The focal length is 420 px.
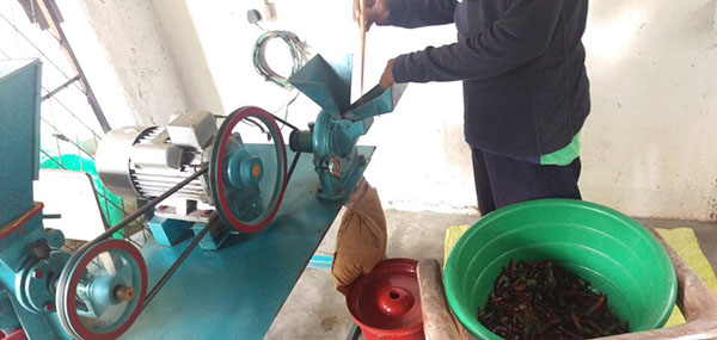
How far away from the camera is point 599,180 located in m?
2.16

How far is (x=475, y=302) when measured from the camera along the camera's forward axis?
0.91 metres

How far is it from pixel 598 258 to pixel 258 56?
5.86 ft

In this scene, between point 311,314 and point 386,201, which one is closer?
point 311,314

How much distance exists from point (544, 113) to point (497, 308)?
0.57 meters

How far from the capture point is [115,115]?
2.16 meters

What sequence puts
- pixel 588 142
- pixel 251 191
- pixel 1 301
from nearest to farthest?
pixel 1 301 → pixel 251 191 → pixel 588 142

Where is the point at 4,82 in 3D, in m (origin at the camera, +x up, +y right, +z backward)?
(0.16, -0.66, -0.78)

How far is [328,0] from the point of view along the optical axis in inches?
79.1

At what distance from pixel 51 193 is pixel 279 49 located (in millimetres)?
1181

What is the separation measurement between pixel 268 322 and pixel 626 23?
5.92 ft

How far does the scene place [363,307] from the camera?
1614 mm

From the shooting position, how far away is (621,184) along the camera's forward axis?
84.2 inches

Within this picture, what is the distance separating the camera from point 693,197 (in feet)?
6.85

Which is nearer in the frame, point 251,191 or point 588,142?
point 251,191

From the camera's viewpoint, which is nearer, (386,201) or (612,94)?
(612,94)

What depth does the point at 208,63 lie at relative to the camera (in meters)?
2.35

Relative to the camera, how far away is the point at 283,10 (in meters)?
2.08

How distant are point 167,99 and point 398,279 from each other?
165 centimetres

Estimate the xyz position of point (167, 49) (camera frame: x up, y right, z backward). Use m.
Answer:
(0.67, -1.06, -2.34)

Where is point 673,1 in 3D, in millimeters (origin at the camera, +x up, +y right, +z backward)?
(665, 1243, -1653)

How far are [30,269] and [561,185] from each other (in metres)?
1.36

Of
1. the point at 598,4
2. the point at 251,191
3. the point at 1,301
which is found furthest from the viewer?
the point at 598,4
